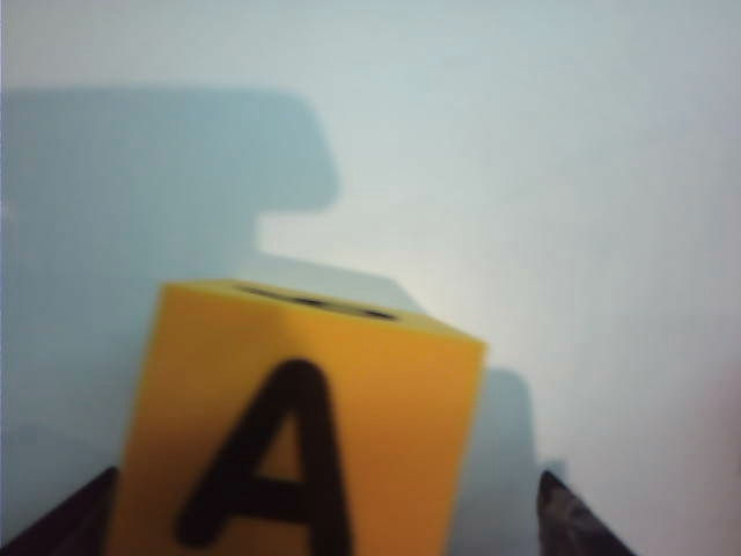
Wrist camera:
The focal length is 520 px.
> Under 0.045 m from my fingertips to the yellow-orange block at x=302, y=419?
yes
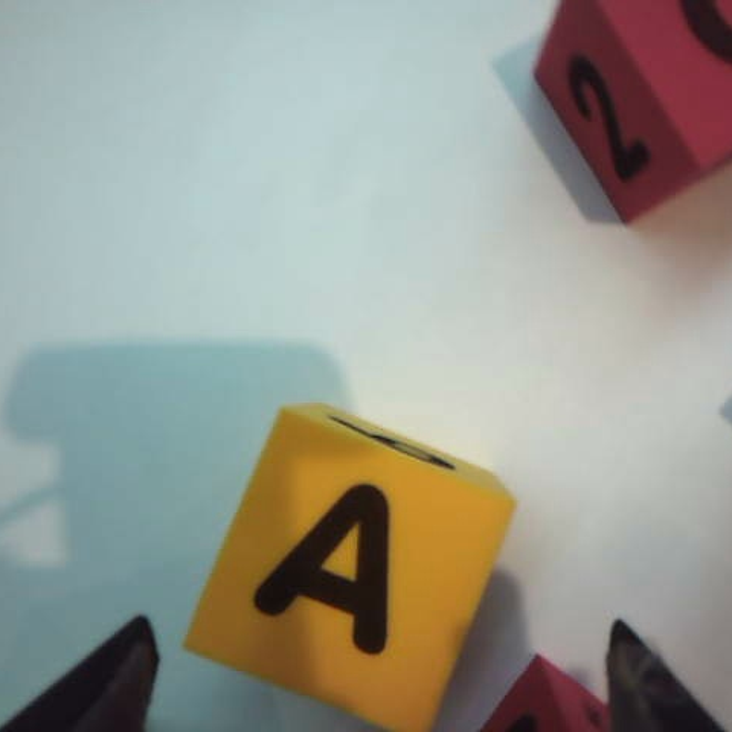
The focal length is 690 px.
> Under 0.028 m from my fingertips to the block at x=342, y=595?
no
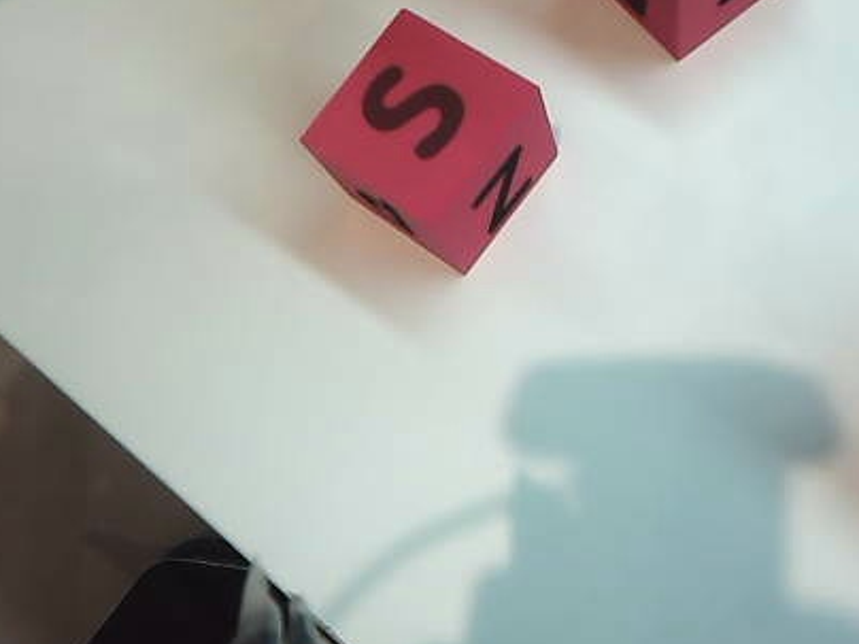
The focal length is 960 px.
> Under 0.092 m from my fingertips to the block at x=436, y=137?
no
